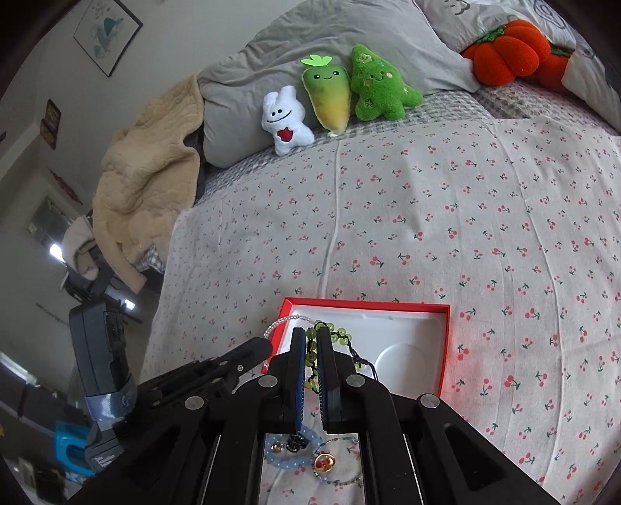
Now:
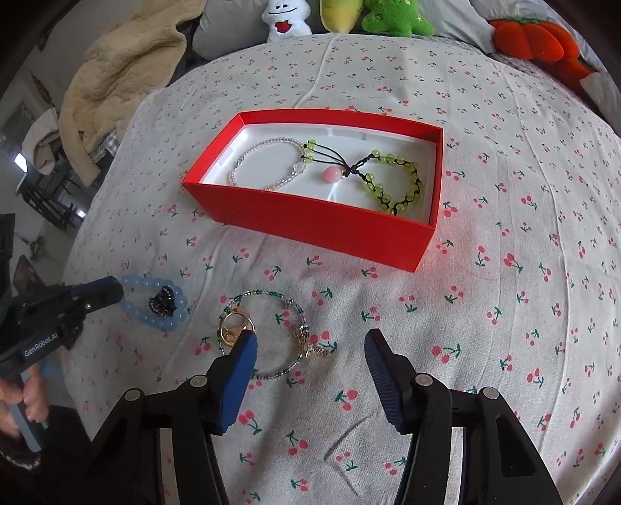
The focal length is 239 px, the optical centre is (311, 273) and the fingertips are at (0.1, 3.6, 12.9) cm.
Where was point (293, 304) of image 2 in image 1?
[357, 442]
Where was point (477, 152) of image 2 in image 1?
[486, 282]
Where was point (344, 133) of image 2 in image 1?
[375, 316]
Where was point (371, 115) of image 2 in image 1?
[394, 303]
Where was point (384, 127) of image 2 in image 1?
[404, 308]
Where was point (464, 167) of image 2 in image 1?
[475, 302]
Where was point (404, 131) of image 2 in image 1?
[420, 309]
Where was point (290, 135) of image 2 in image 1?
[333, 318]
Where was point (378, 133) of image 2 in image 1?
[401, 314]
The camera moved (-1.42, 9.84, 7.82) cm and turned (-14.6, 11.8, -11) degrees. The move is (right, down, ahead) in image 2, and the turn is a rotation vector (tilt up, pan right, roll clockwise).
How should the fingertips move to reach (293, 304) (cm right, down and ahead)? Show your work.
Match in image 1: (357, 442)
Lens distortion: too large to triangulate
Estimated depth: about 16.0 cm
Right of the camera = (x - centre x) * depth / focal length = (293 - 311) * 16.0 / 239 = -1.2 cm
Down from the camera = (y - centre y) * depth / focal length = (304 - 273) * 16.0 / 239 = 2.1 cm
From the fingertips = (right, down, depth) - fingertips = (-1.2, 2.1, 16.0) - (0.1, 3.6, 12.9) = (-1.3, -1.5, 3.1) cm
Is that point where the fingertips would close? no
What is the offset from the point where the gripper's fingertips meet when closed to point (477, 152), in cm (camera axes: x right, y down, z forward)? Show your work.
Match in image 1: (486, 282)
Lens distortion: too large to triangulate
Estimated depth: about 16.6 cm
Right of the camera: about 15.8 cm
Down from the camera: about -11.5 cm
From the fingertips = (right, down, depth) - fingertips = (15.8, -11.5, 16.6) - (0.1, 3.6, 12.9) = (15.7, -15.1, 3.7) cm
Is that point where the fingertips would close? no
